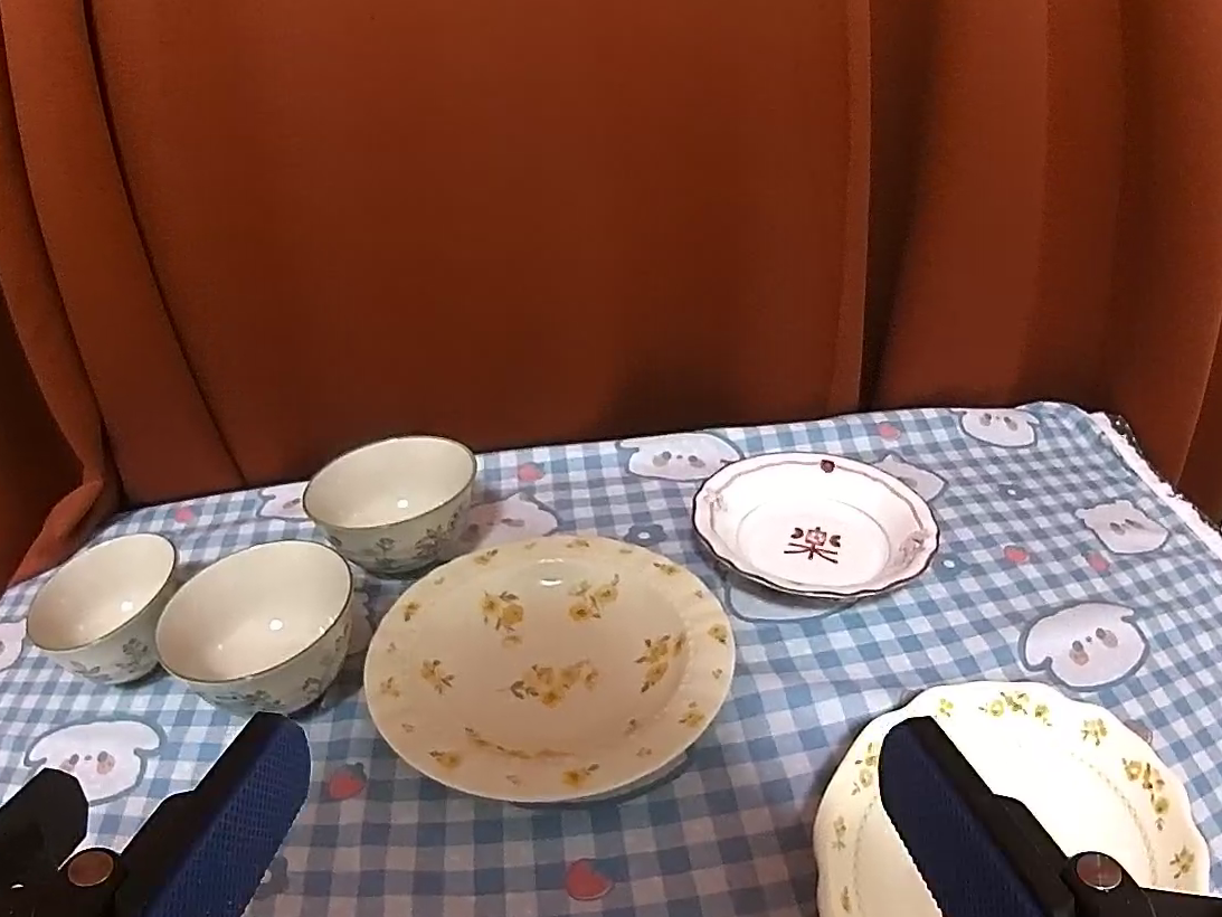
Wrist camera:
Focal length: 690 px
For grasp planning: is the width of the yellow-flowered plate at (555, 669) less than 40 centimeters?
Yep.
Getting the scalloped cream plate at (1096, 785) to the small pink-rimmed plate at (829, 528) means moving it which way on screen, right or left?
Left.
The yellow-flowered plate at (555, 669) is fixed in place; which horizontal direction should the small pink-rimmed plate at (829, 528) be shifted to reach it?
Left.
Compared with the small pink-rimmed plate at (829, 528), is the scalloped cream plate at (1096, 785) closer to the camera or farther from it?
Closer.
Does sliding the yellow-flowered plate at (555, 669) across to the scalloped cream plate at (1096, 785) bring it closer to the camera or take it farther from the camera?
Closer.
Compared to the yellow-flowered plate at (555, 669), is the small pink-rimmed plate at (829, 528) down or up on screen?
Up.
